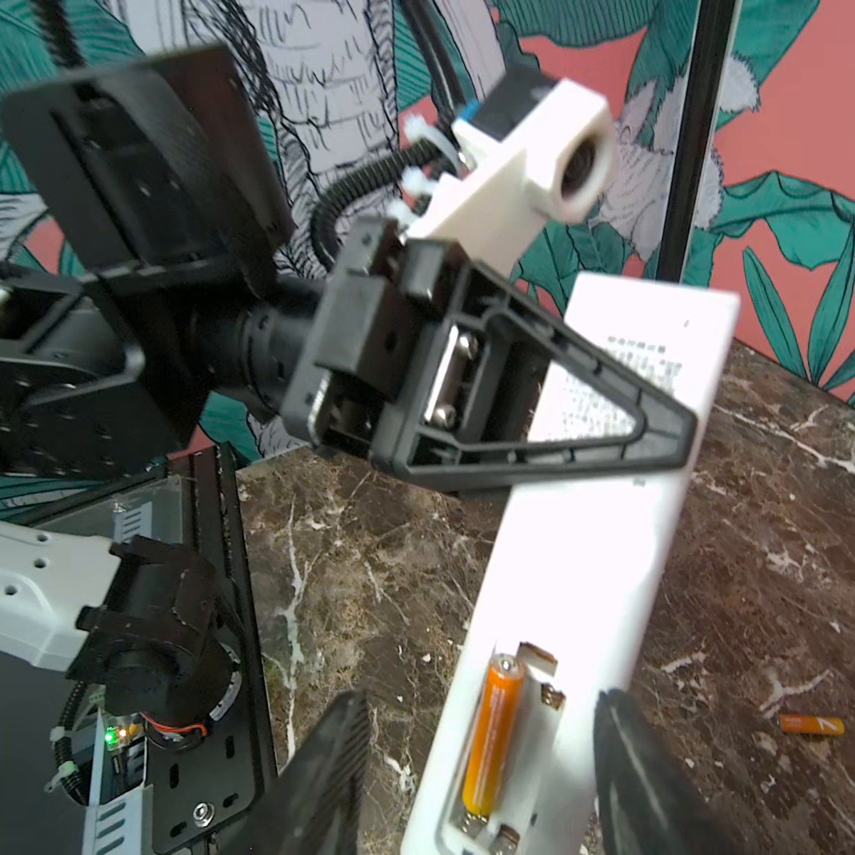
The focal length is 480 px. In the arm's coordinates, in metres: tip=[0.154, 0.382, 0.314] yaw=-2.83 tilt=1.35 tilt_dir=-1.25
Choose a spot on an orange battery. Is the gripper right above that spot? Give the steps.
Orange battery: pixel (504, 687)
Spot straight below the gripper: (486, 813)
Error right in the image ≈ 0.006 m
Error up in the image ≈ 0.022 m
Image right, in the arm's axes = (cos(yaw), sin(yaw)) = (cos(-2.83), sin(-2.83)) = (-0.952, -0.307)
Image up, in the arm's axes = (-sin(yaw), cos(yaw)) = (0.307, -0.952)
Move = error right × image right + error up × image up = 0.006 × (-0.952, -0.307) + 0.022 × (0.307, -0.952) = (0.001, -0.023) m
New position = tip + move = (0.154, 0.382) + (0.001, -0.023) = (0.155, 0.359) m
Distance to move = √(0.001² + (-0.023)²) = 0.023 m
Lined up (within 0.02 m)? 0.023 ≥ 0.02, so no
